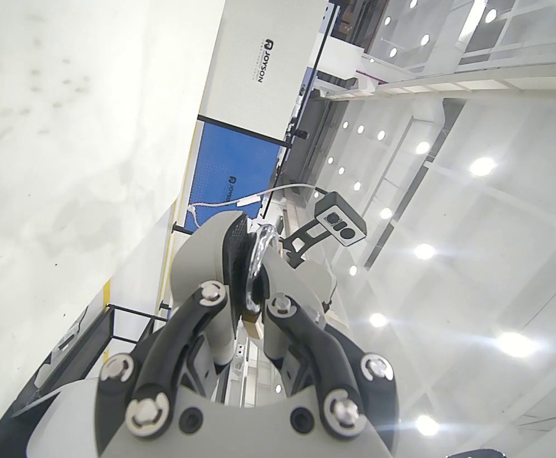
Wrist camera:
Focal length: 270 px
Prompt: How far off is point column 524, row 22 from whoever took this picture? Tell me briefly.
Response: 4.14m from the camera.

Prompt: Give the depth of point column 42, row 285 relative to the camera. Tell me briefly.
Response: About 0.23m.

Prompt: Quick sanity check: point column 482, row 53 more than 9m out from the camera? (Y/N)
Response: N

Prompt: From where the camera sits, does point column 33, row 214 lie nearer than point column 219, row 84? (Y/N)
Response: Y

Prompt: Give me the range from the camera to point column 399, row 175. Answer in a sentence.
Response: The depth is 6.85m.

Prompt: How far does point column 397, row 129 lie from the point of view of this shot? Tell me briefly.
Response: Looks like 7.14m.

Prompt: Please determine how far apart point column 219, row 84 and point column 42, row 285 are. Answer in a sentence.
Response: I'd say 3.13m.

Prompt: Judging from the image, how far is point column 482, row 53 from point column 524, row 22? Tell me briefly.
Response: Straight line: 0.95m.

